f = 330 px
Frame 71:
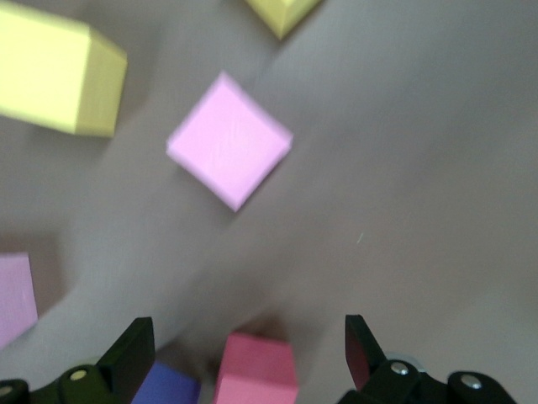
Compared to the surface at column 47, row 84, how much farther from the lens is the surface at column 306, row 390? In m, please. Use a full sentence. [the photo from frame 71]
Compared with the surface at column 47, row 84, the surface at column 306, row 390 is farther from the lens by 0.111m.
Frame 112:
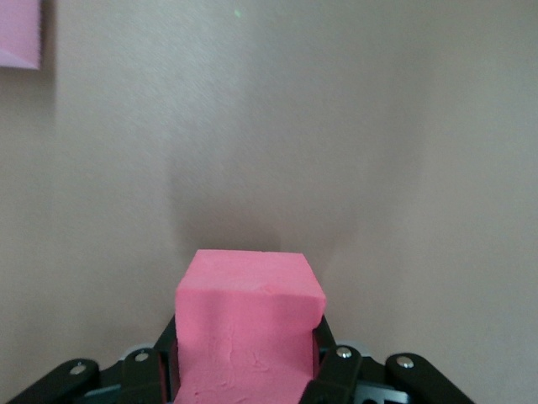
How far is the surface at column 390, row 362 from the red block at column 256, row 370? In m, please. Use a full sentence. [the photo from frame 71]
The distance of the surface at column 390, row 362 from the red block at column 256, row 370 is about 0.182m.
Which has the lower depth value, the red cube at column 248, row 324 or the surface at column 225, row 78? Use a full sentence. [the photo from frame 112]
When the red cube at column 248, row 324 and the surface at column 225, row 78 are compared by distance to the camera, the closer is the red cube at column 248, row 324.
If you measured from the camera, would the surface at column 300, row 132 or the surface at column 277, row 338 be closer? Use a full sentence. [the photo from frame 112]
Measured from the camera, the closer of the surface at column 300, row 132 and the surface at column 277, row 338 is the surface at column 277, row 338.
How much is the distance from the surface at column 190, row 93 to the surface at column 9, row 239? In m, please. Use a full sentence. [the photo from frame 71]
The actual distance between the surface at column 190, row 93 and the surface at column 9, row 239 is close to 0.203m.
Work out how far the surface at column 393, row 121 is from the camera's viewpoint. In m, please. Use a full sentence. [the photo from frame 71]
The camera is separated from the surface at column 393, row 121 by 0.278m.
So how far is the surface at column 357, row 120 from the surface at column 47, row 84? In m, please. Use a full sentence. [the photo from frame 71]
The distance of the surface at column 357, row 120 from the surface at column 47, row 84 is about 0.227m.
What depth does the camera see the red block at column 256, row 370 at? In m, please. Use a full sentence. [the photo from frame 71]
The red block at column 256, row 370 appears at a camera distance of 0.263m.
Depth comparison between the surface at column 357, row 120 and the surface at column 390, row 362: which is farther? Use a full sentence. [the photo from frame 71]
Comparing the surface at column 357, row 120 with the surface at column 390, row 362, the object at greater depth is the surface at column 357, row 120.
